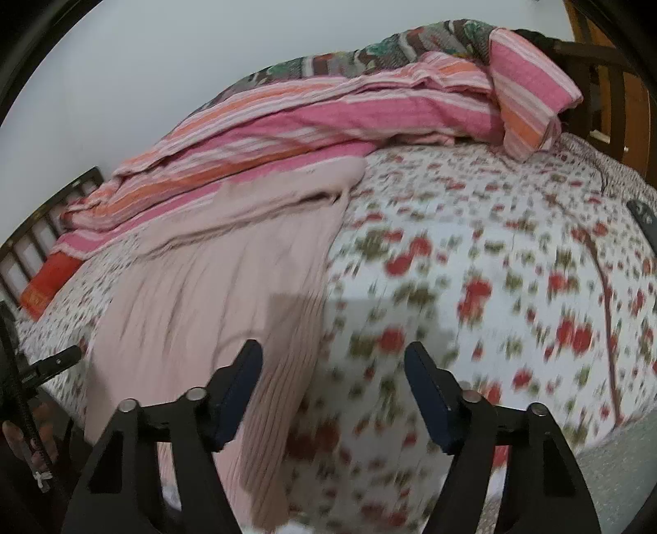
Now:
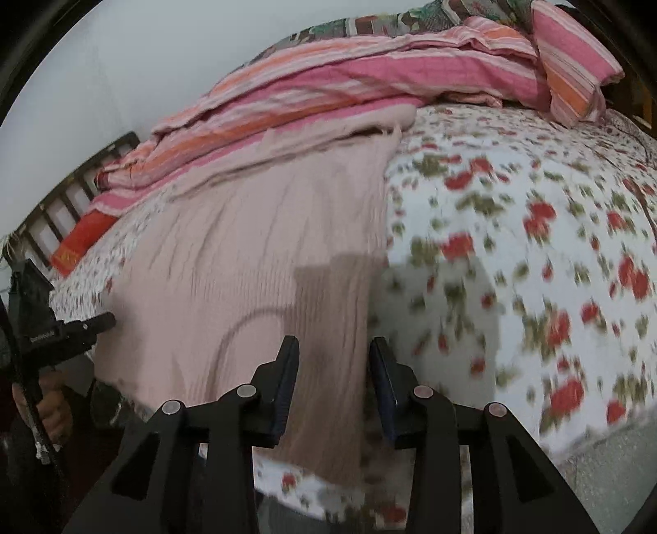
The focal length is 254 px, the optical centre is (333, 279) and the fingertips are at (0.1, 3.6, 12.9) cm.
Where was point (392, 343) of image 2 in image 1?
[336, 422]
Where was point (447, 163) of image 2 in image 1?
[389, 240]
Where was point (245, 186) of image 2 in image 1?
[203, 253]
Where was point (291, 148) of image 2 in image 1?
[245, 214]
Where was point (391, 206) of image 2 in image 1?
[332, 295]
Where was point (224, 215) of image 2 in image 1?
[186, 285]
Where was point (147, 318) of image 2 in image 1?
[121, 389]
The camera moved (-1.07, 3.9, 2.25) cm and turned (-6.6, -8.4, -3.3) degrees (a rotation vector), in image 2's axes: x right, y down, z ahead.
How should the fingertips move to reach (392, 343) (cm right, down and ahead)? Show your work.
In image 1: (336, 422)
Lens distortion: too large to triangulate
Depth by eye ≈ 11.5 cm
Right of the camera ≈ 2.8 cm
Down from the camera ≈ 3.0 cm
From the fingertips = (right, down, depth) − fingertips = (2.8, 3.0, 11.5) − (0.1, 3.6, 12.9) = (2.7, -0.6, -1.4) cm
Would closing now pinch that exact spot? maybe
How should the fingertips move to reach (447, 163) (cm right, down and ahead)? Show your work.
In image 1: (389, 240)
Lens distortion: too large to triangulate
Depth by eye ≈ 16.6 cm
Right of the camera ≈ 8.8 cm
Down from the camera ≈ -9.0 cm
From the fingertips = (right, down, depth) − fingertips = (8.8, -9.0, 16.6) − (0.1, 3.6, 12.9) = (8.7, -12.6, 3.7) cm
Would closing now pinch that exact spot? no
